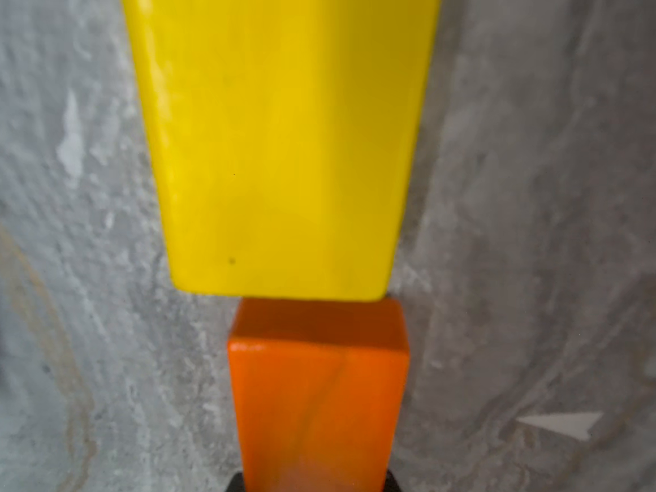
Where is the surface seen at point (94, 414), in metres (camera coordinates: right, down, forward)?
(-0.055, 0.037, 0.085)

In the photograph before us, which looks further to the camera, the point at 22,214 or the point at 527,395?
the point at 527,395

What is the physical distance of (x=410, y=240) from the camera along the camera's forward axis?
65mm

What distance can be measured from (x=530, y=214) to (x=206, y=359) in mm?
66

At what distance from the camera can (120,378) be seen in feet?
0.260

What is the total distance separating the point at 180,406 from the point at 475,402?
0.221ft

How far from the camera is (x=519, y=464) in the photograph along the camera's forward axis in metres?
0.095

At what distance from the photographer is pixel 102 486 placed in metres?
0.099

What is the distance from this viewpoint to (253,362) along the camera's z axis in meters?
0.059

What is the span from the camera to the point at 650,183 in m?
0.061

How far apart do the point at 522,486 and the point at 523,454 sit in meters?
0.014

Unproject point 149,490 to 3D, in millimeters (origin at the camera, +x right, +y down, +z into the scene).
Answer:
(-50, 64, 100)

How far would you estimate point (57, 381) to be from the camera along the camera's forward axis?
0.261 feet

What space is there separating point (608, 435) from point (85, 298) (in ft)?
0.393

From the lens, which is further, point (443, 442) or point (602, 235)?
point (443, 442)

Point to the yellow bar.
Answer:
[280,119]

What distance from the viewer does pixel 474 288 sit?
7.0 centimetres
